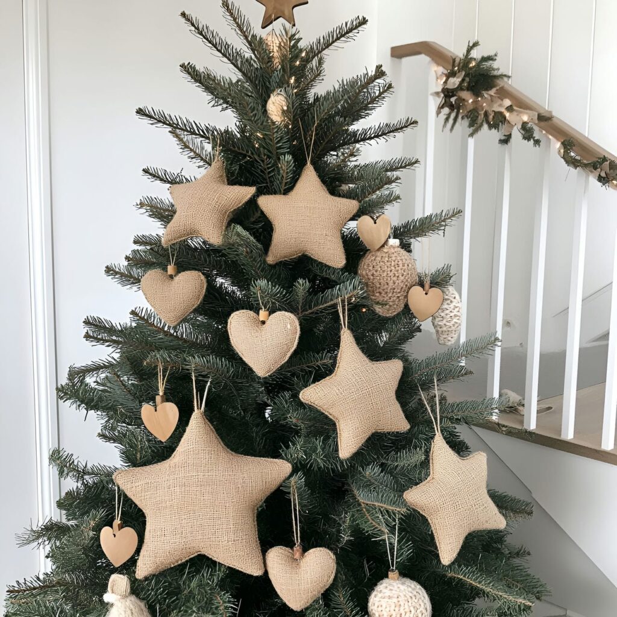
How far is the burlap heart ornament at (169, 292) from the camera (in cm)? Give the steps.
Endpoints: (140, 288), (206, 288)
True size ≈ 8.4 cm
Size in pixels = 206 - 140 = 66 px
Focal length ≈ 600 px
Depth = focal length * true size / size in pixels = 600 * 8.4 / 66 = 76.4 cm
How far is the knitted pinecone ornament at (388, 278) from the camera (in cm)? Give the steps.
Endpoints: (369, 250), (399, 312)
True size ≈ 9.5 cm
Size in pixels = sqrt((399 - 369)^2 + (312 - 250)^2) = 69 px
Depth = focal length * true size / size in pixels = 600 * 9.5 / 69 = 82.6 cm
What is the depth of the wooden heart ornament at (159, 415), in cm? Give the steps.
Endpoints: (142, 404), (175, 428)
True size ≈ 5.0 cm
Size in pixels = sqrt((175 - 142)^2 + (428 - 404)^2) = 41 px
Depth = focal length * true size / size in pixels = 600 * 5.0 / 41 = 73.2 cm
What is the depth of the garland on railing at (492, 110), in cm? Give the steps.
Endpoints: (459, 56), (537, 146)
True size ≈ 28.7 cm
Size in pixels = sqrt((537 - 459)^2 + (146 - 56)^2) = 119 px
Depth = focal length * true size / size in pixels = 600 * 28.7 / 119 = 144.7 cm
